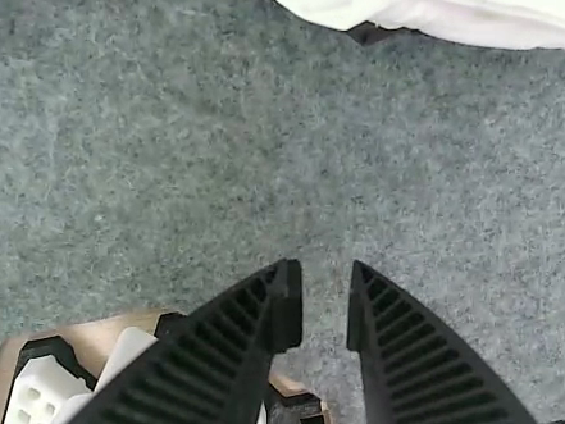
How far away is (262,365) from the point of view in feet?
0.376

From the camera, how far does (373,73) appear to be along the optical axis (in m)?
0.217

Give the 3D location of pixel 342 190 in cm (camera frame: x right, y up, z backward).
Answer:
(2.4, 0.9, -23.2)

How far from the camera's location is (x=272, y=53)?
214 millimetres

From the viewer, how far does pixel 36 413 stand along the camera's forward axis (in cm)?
24.2

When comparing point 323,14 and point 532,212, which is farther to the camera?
point 532,212

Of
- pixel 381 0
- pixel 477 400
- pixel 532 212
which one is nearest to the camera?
pixel 477 400

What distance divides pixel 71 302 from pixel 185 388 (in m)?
0.165

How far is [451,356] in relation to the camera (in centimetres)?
9.9

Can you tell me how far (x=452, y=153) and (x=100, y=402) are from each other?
0.175 m

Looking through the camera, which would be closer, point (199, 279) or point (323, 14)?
point (323, 14)

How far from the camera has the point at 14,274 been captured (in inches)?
9.48

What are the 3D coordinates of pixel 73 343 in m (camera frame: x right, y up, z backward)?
(-0.086, -0.055, -0.255)

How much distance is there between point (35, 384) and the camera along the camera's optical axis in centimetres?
24.0

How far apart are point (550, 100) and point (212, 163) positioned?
0.137 metres

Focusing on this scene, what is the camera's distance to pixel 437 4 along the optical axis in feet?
0.494

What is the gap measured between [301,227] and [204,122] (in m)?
0.057

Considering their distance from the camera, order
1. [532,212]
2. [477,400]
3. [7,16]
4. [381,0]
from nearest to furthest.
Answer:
[477,400]
[381,0]
[7,16]
[532,212]

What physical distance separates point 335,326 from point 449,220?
67 millimetres

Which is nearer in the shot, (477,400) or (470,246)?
(477,400)

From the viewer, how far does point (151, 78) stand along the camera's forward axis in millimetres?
217

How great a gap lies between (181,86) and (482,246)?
0.139 metres

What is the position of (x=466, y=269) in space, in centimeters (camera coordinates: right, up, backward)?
(7.9, -2.5, -24.4)
